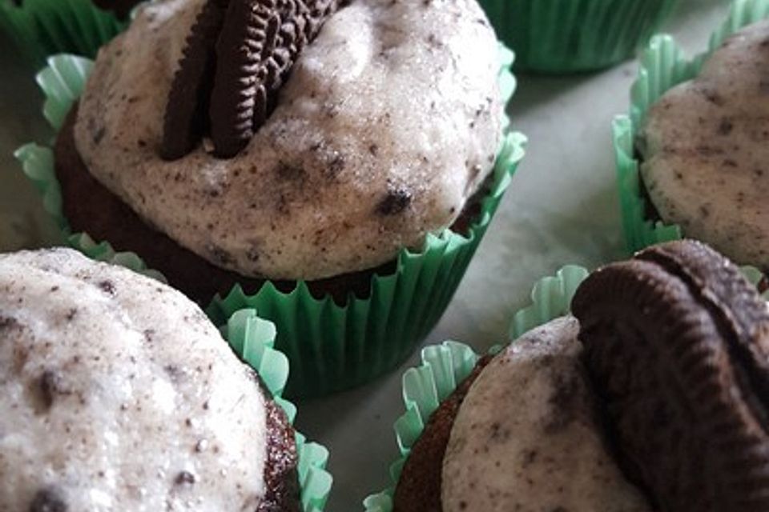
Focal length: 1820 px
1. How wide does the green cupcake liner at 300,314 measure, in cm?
6.4 centimetres.
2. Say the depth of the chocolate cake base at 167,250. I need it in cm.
25.0 centimetres.
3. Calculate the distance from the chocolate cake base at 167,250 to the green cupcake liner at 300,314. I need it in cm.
2.0 centimetres.
